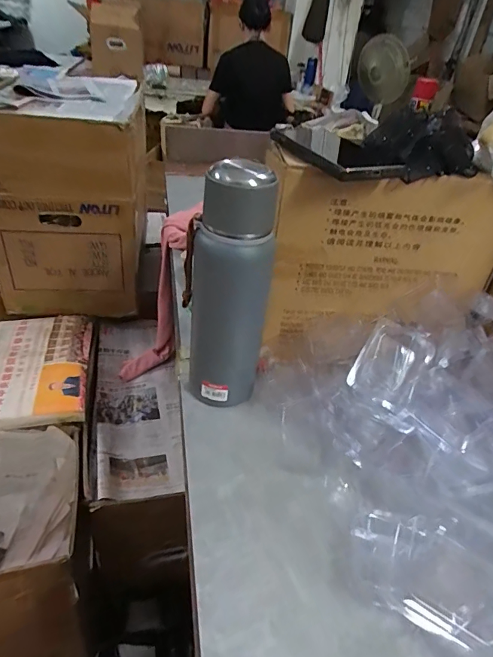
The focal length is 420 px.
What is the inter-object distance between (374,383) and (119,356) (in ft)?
2.67

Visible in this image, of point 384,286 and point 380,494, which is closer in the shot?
point 380,494

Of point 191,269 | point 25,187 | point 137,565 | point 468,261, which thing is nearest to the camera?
point 191,269

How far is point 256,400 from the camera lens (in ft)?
1.70

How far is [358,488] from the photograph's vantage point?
1.455 ft

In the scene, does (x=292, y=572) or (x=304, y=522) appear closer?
(x=292, y=572)

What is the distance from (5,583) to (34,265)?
2.334ft

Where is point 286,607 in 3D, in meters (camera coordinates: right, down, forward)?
(0.034, 0.234, 0.355)

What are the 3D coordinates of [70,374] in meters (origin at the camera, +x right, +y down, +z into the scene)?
(-0.391, 0.102, 0.940)

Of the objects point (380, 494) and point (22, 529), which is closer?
point (380, 494)

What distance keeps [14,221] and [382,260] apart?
0.86 meters

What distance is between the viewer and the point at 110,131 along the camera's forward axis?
899 mm

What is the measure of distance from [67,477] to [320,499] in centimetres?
72.3

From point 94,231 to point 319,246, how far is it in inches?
27.94

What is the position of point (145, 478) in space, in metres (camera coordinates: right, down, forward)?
(-0.201, 0.299, 0.844)

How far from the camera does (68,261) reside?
3.534 ft

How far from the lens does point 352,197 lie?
1.529 ft

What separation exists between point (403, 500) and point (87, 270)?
952mm

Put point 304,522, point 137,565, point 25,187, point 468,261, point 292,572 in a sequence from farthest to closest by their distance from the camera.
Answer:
point 25,187 > point 137,565 > point 468,261 > point 304,522 > point 292,572

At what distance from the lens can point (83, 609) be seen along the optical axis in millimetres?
930

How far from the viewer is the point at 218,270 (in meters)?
0.42

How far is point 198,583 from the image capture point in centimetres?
35.9

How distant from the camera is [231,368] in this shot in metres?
0.50
